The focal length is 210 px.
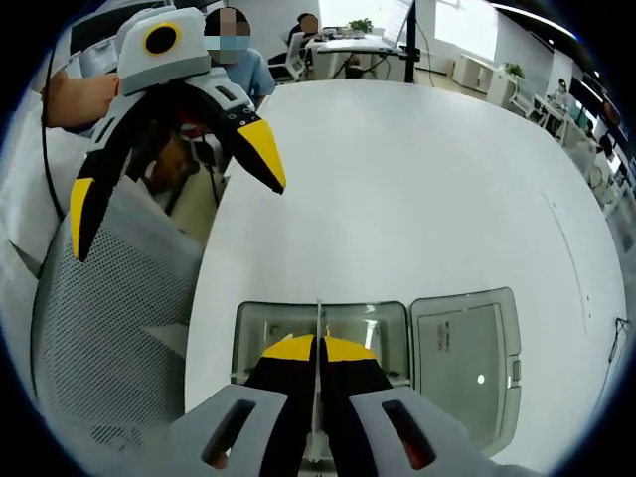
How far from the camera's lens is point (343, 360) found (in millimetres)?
80

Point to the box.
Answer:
(258,332)

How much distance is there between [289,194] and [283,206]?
1.9 cm

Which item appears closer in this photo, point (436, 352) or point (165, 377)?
point (436, 352)

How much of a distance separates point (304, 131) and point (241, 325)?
313mm

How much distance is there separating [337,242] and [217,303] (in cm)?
13.4

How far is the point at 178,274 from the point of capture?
19.2 cm

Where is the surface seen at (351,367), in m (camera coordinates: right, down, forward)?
(0.013, 0.051, 0.074)

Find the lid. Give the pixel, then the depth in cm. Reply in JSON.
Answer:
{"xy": [467, 343], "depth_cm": 11.9}

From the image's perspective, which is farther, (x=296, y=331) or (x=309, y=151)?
(x=309, y=151)

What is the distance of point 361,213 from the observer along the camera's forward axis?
222 mm

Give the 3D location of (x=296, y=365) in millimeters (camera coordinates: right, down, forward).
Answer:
(-9, 50, 75)

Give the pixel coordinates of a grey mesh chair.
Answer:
(109, 328)

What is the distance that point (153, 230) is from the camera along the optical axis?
0.549 ft

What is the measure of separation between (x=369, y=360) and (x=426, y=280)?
0.126 m

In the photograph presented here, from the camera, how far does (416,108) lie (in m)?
0.356

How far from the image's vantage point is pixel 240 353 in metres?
0.122

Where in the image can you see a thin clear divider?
(320, 320)

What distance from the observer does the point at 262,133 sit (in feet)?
0.367

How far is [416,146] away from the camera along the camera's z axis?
0.918ft

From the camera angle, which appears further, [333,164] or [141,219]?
[333,164]
